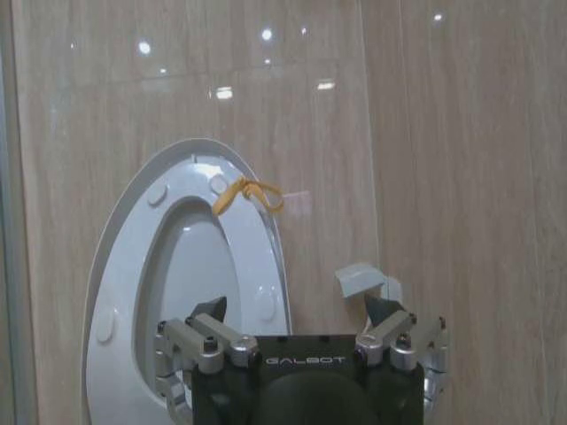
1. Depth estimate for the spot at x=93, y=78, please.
Depth: 34.6 inches.
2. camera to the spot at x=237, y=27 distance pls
It's roughly 35.1 inches from the lens.
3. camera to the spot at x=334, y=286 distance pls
It's about 34.1 inches away.
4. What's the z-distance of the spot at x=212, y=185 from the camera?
I'd estimate 22.6 inches.
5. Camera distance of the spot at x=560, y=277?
It's 12.1 inches away.
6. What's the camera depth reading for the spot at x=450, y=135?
It's roughly 19.1 inches from the lens.
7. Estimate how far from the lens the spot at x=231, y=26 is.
Looks like 35.0 inches.
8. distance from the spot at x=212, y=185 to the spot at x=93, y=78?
About 23.8 inches apart.
